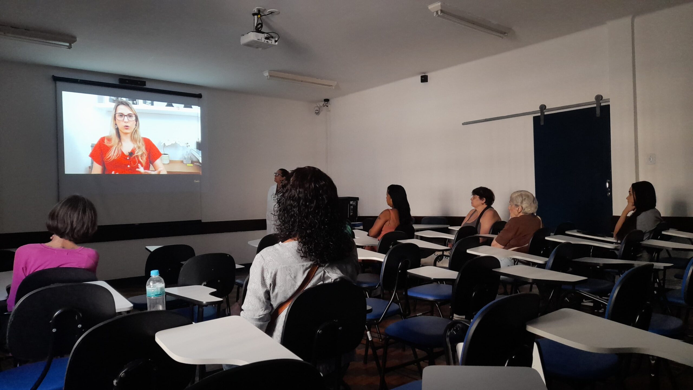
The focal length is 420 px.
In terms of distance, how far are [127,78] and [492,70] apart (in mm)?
5239

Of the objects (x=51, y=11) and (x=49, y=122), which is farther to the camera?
(x=49, y=122)

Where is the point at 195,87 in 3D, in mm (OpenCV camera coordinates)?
(-2475, -1763, 6926)

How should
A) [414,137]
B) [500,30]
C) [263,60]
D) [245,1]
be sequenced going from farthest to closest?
[414,137], [263,60], [500,30], [245,1]

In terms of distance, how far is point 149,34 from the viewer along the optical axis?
15.1ft

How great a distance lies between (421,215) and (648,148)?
3138 mm

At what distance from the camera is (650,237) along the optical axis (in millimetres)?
3977

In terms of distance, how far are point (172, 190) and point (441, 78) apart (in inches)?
179

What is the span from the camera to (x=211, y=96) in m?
7.10

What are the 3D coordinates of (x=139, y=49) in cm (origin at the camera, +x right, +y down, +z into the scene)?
(-250, -175, 509)

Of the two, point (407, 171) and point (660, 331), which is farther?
point (407, 171)

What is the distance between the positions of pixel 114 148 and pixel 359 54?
3769mm

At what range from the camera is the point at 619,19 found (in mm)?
4609

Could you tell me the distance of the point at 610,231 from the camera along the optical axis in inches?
191

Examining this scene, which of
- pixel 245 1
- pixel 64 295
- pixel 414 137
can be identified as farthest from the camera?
pixel 414 137

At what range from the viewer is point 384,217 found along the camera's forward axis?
15.8 feet

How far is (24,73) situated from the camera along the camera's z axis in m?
5.49

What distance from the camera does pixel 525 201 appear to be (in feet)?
13.4

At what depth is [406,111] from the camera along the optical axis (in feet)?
22.8

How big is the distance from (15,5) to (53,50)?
1.33 metres

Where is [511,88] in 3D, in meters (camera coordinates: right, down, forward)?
(2.20, -1.42, 5.64)

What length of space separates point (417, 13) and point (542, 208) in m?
2.96

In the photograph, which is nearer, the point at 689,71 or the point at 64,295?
the point at 64,295
